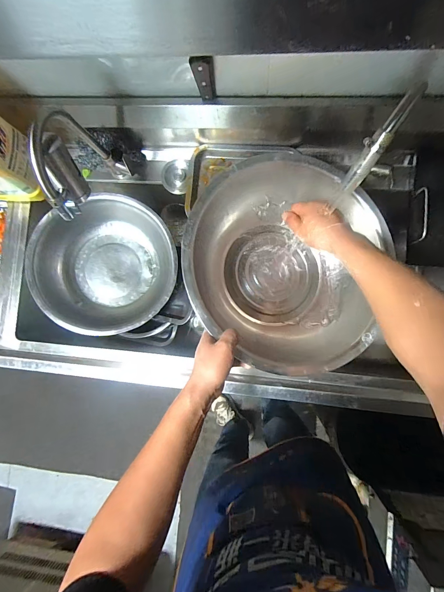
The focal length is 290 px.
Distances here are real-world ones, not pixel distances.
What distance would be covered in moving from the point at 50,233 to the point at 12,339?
0.283 metres

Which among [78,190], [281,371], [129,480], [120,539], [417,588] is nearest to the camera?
[120,539]

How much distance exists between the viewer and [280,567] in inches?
12.94

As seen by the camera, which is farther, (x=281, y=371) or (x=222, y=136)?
(x=222, y=136)

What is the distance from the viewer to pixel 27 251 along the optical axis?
2.242 ft

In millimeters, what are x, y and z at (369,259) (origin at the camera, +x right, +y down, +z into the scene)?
(205, -51, 403)

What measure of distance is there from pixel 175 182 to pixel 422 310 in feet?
1.873

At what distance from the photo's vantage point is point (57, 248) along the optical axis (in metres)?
0.738

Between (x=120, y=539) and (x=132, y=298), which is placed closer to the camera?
(x=120, y=539)

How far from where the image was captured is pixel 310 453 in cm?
73.1

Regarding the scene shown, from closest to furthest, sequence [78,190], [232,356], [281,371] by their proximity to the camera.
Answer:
[232,356] → [281,371] → [78,190]

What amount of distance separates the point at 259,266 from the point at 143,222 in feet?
1.131

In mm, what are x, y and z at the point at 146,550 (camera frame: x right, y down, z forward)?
(-86, 289, 328)

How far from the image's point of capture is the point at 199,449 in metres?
1.383

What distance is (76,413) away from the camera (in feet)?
6.108

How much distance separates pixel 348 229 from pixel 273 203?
0.181 meters

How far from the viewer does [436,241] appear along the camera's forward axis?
24.51 inches

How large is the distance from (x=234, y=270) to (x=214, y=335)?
0.182 metres

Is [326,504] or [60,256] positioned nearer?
[326,504]

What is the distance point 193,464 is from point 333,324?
1140 millimetres

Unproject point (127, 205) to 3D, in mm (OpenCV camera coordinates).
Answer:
(-240, -229, 735)

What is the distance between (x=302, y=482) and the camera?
58.9 cm

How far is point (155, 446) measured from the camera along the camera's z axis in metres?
0.368
